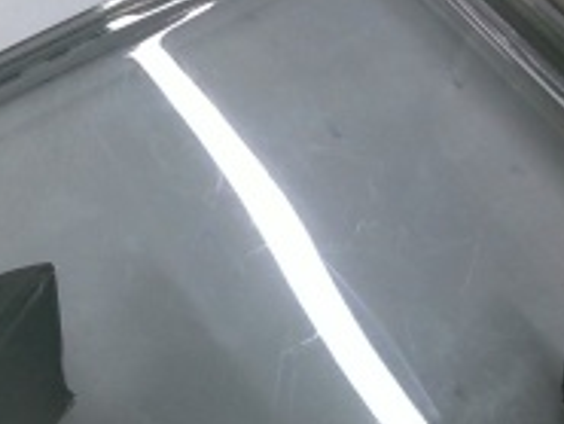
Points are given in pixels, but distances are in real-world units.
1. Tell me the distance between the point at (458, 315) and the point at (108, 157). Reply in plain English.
Approximately 71mm.
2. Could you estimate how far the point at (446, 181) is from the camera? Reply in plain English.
Close to 125mm.
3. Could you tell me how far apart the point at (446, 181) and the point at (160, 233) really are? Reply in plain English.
It's about 53mm.
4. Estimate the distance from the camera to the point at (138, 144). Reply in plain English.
Looks like 128mm.
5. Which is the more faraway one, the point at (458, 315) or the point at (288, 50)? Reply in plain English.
I'd go with the point at (288, 50).
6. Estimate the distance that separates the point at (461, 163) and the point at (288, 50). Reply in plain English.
I'd say 43mm.
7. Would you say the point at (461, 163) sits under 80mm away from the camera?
no
